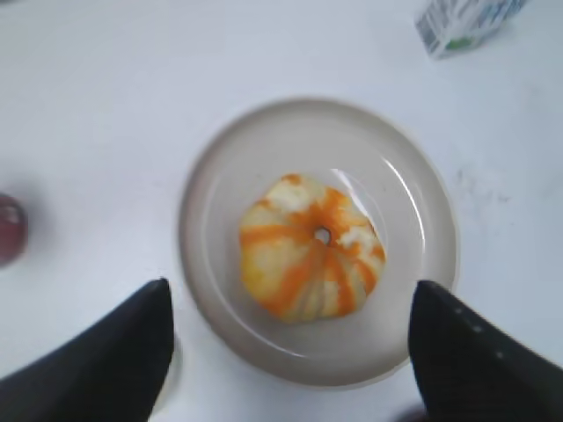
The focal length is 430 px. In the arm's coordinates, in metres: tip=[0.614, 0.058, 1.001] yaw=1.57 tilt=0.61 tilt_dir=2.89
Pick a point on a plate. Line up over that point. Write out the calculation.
Plate: pixel (413, 189)
Where the gripper would land: (238, 305)
Error right in the image ≈ 0.148 m
Error up in the image ≈ 0.099 m
Image right, in the arm's axes = (cos(yaw), sin(yaw)) = (cos(1.57), sin(1.57)) = (0.001, 1.000)
Image up, in the arm's axes = (-sin(yaw), cos(yaw)) = (-1.000, 0.001)
Move = error right × image right + error up × image up = 0.148 × (0.001, 1.000) + 0.099 × (-1.000, 0.001) = (-0.099, 0.148) m
Target = tip + move = (0.614, 0.058) + (-0.099, 0.148) = (0.515, 0.206) m
Length of the move = √((-0.099)² + 0.148²) = 0.178 m
Lined up already (within 0.02 m)? 0.178 ≥ 0.02, so no
